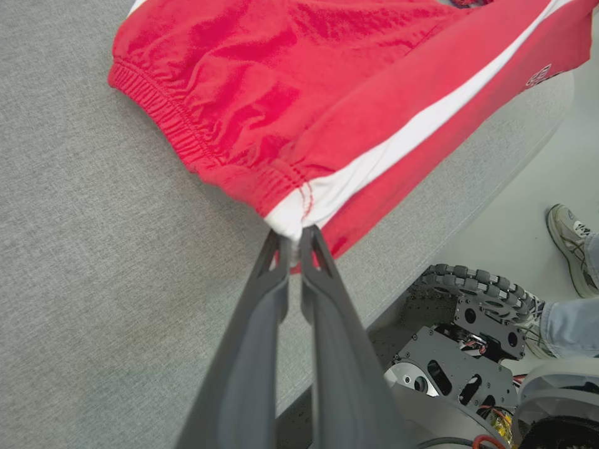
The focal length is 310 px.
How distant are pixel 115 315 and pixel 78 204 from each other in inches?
2.76

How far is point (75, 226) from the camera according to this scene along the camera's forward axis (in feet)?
0.563

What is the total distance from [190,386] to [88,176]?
146 mm

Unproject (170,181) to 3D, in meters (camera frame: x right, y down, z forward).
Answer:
(-0.085, -0.029, 0.196)

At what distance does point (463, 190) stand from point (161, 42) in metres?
0.295

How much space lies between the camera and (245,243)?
211mm

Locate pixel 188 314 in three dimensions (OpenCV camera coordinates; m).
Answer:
(-0.071, 0.057, 0.192)

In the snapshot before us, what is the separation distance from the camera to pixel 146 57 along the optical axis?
0.181 metres

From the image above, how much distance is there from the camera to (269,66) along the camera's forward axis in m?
0.208

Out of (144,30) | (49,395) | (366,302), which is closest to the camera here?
(49,395)

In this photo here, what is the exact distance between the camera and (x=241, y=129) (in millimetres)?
189

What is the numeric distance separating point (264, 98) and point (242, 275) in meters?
0.120

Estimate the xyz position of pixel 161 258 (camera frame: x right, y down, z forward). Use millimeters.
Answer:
(-87, 21, 188)

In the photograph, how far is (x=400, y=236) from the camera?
27.0cm

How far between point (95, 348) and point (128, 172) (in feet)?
0.351

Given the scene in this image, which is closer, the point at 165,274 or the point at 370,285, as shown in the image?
the point at 165,274

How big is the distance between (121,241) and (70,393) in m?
0.089

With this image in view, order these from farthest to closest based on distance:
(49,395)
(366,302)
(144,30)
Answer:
(366,302), (144,30), (49,395)

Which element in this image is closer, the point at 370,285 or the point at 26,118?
the point at 26,118

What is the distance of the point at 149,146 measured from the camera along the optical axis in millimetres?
194

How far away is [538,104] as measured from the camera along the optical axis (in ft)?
1.275

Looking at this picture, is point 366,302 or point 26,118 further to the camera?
point 366,302

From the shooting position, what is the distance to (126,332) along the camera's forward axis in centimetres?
17.6
